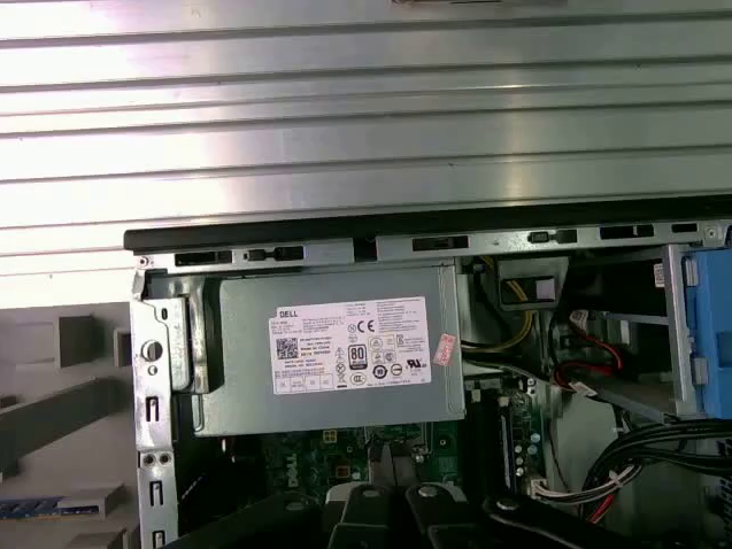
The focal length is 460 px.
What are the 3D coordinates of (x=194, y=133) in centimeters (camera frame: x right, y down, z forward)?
(-14.6, -12.0, 38.6)

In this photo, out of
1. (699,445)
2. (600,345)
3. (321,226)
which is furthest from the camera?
(699,445)

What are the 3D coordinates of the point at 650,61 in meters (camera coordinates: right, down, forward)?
(0.252, -0.189, 0.400)

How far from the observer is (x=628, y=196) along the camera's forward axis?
394 millimetres

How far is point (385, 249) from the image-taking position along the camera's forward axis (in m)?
0.216

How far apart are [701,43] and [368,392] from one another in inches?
17.14

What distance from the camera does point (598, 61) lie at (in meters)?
0.399

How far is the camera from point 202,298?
0.214m

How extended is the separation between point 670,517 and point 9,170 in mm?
632

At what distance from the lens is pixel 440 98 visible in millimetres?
394

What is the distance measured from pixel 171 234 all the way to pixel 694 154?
432 millimetres

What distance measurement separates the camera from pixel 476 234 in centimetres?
21.7

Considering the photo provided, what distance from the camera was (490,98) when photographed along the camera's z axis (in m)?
0.395

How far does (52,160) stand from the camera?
382 millimetres

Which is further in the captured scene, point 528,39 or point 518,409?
point 528,39

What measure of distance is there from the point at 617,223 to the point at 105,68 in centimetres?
41.3

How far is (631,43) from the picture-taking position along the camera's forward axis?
40.0 centimetres

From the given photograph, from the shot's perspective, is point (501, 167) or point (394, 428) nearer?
point (394, 428)

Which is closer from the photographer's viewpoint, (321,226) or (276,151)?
(321,226)

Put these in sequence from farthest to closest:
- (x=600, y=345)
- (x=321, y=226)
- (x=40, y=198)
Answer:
(x=40, y=198) → (x=600, y=345) → (x=321, y=226)

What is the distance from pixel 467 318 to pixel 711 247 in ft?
0.602

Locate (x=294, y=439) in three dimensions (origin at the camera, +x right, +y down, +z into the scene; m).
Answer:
(-0.057, 0.131, 0.358)

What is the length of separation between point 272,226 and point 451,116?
0.243 metres
